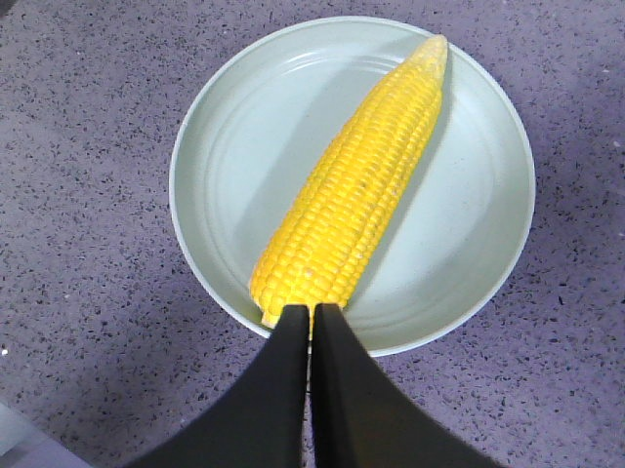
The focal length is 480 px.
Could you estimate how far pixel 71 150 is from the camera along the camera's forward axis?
297mm

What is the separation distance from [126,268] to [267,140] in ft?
0.355

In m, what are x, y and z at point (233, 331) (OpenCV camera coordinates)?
(-0.042, 0.061, 0.261)

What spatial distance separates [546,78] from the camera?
0.294 meters

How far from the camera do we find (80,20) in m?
0.326

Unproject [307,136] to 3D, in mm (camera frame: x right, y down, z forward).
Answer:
(-3, -48, 286)

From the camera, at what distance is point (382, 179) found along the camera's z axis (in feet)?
0.763

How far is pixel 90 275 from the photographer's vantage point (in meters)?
0.274

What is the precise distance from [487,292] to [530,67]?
0.490ft

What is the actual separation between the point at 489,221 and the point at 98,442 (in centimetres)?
23.5

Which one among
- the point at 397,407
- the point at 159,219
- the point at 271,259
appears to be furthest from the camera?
the point at 159,219

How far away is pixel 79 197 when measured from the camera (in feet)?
0.944

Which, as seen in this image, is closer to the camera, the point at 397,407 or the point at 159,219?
the point at 397,407

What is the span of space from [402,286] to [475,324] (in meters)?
0.042

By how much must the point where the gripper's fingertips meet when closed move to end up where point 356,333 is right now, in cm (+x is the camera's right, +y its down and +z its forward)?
(2.2, 2.9, 12.3)

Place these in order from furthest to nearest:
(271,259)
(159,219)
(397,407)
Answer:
1. (159,219)
2. (271,259)
3. (397,407)

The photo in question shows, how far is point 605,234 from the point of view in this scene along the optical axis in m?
0.265

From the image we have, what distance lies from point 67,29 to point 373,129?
8.84 inches

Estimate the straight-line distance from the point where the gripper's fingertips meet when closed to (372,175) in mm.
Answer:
125

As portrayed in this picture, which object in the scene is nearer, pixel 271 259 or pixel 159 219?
pixel 271 259

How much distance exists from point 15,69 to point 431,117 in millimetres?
265

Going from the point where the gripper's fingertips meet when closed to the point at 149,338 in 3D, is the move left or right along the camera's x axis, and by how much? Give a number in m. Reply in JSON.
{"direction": "left", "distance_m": 0.087}

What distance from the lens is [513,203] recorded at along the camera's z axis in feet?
0.843

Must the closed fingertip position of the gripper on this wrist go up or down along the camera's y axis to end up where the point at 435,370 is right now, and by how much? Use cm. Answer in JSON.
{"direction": "down", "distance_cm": 4.9}

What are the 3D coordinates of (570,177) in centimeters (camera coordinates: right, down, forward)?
(14.5, -2.2, 27.5)

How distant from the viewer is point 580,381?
0.244 m
